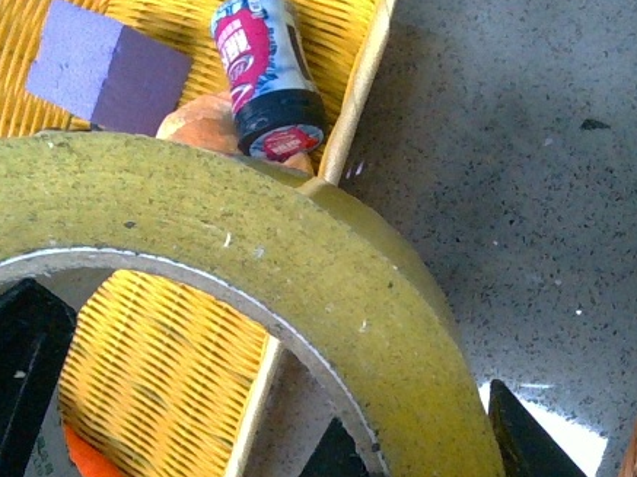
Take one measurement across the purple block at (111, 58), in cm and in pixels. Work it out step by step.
Physical size ≈ 5.6 cm
Opposite edges: (85, 118), (126, 26)
Size in pixels = sqrt((126 - 85)^2 + (118 - 26)^2) = 101 px
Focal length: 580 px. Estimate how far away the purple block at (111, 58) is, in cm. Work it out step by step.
Depth = focal length * physical size / size in pixels = 580 * 5.6 / 101 = 32.2 cm
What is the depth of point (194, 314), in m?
0.352
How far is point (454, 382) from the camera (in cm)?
7.5
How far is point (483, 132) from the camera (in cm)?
29.9
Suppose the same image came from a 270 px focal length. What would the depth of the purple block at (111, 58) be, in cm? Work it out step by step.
Depth = focal length * physical size / size in pixels = 270 * 5.6 / 101 = 15.0 cm
